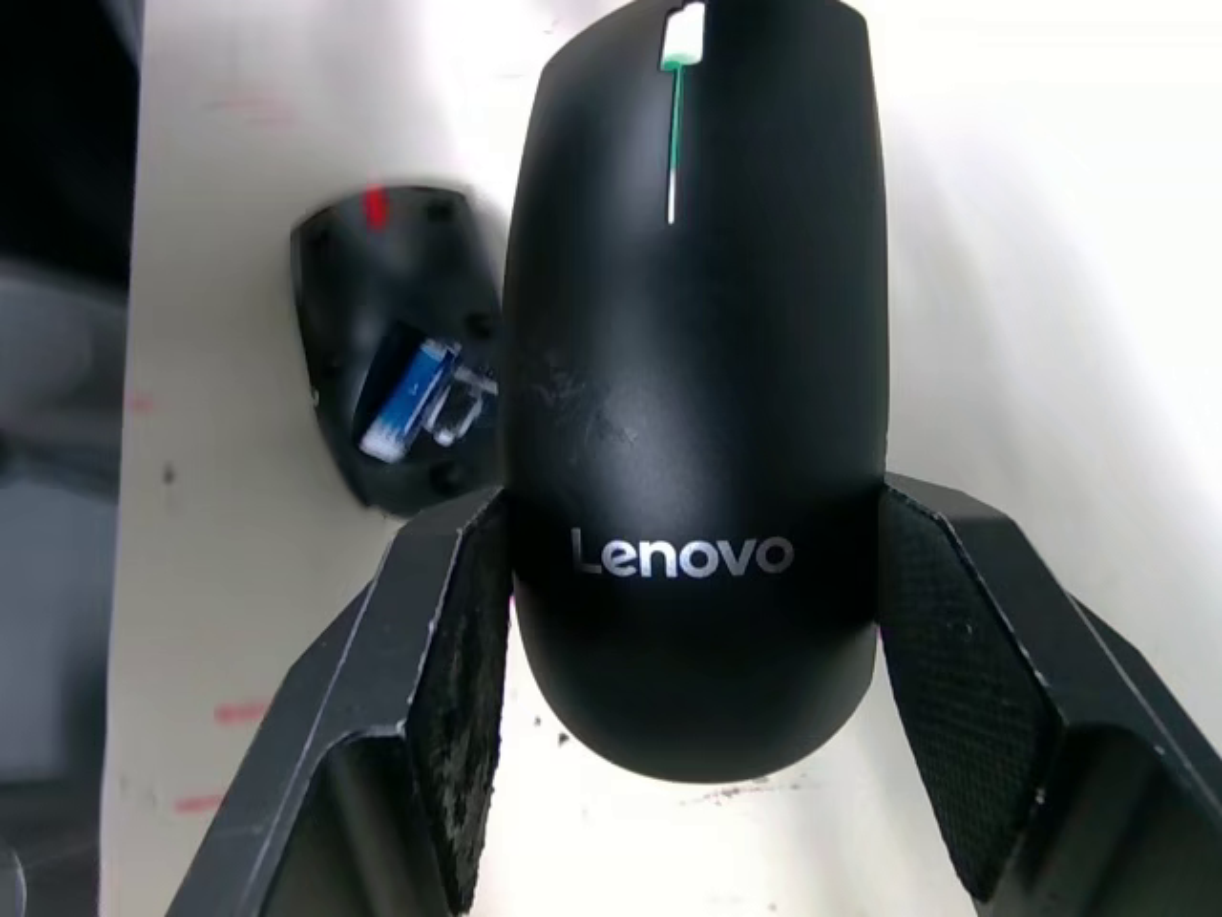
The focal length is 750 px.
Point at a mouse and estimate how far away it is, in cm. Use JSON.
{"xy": [694, 411], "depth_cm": 8.7}
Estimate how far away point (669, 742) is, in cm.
9.0
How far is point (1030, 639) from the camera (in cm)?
6.0
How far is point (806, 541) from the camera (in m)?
0.087
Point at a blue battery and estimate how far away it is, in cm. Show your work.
Pixel: (396, 425)
Edges: (377, 458), (443, 346)
Span in the image = sqrt((443 - 377)^2 + (458 - 346)^2) = 130 px
True span ≈ 3.4 cm
Distance from the camera = focal length * true span / span in the image = 750 * 3.4 / 130 = 19.6 cm
